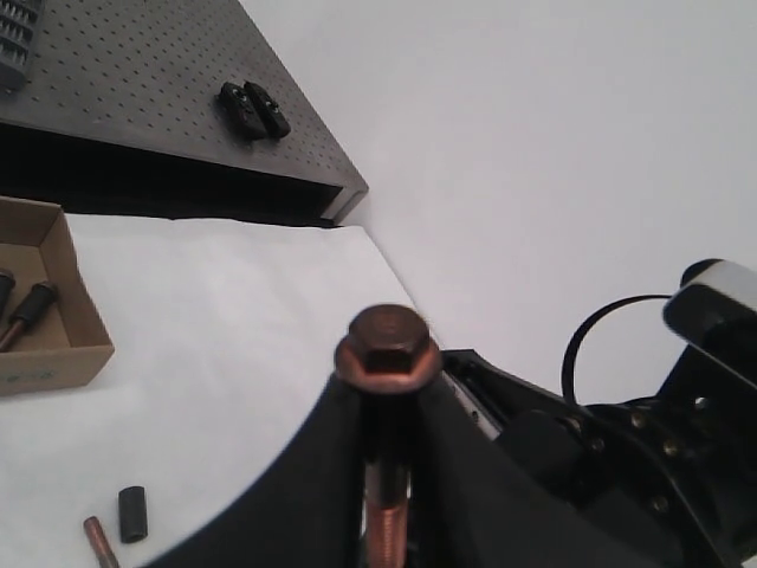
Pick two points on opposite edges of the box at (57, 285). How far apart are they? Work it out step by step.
Physical span ≈ 15.5 cm
Endpoints: (57, 206), (57, 388)
Span in pixels = 388 - 206 = 182 px
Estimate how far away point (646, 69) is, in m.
0.720
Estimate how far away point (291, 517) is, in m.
0.068
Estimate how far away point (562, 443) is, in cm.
21.0
